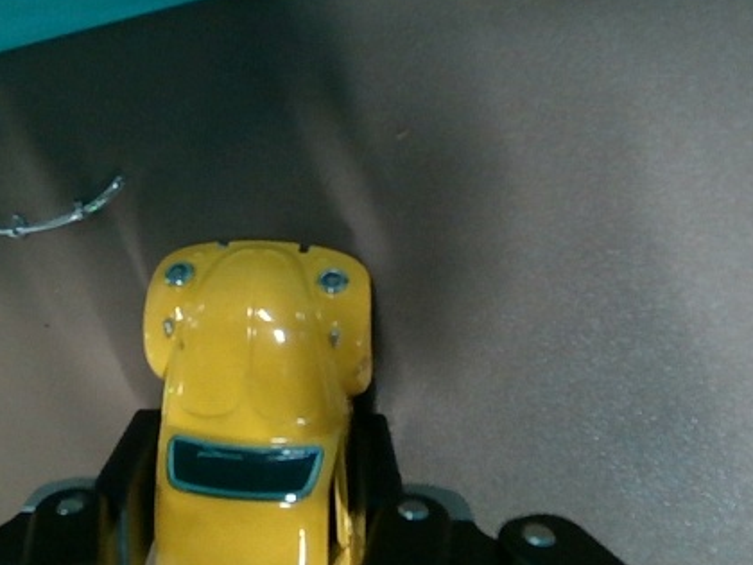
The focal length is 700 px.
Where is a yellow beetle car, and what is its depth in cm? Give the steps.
Location: (255, 327)
Edge pixels: (160, 438), (346, 438)
Size in pixels = 346 − 160 = 186 px
Real size ≈ 3.7 cm
Depth = focal length × real size ÷ size in pixels = 700 × 3.7 ÷ 186 = 13.9 cm
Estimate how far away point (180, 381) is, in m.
0.14
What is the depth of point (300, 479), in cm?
13.1
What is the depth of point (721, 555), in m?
0.16
